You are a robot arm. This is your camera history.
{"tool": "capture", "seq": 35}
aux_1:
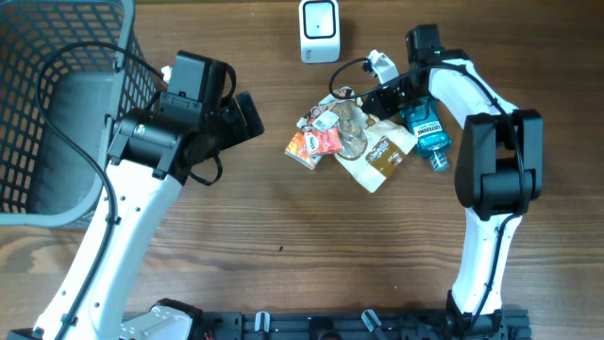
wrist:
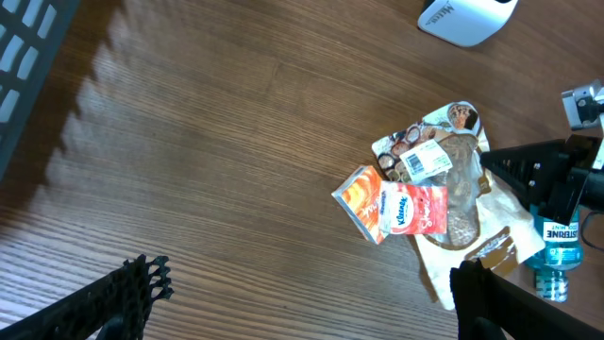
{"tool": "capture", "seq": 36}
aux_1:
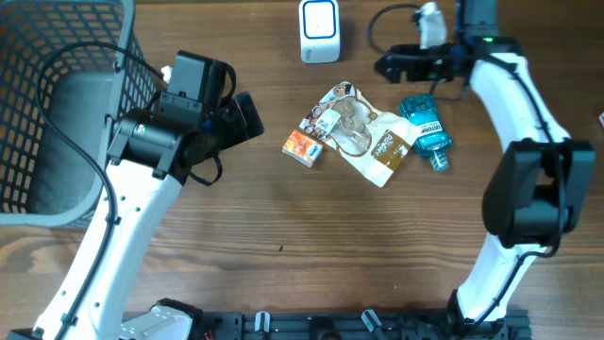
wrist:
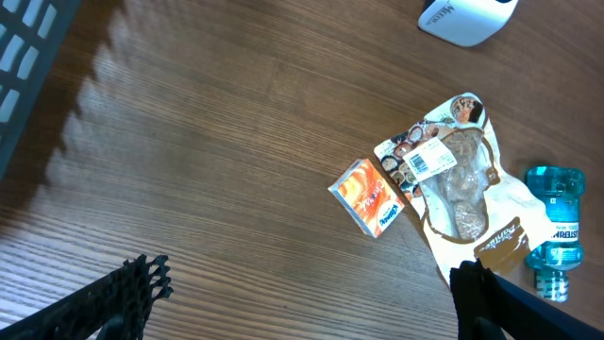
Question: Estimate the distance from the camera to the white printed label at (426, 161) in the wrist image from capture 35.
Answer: About 351 mm.

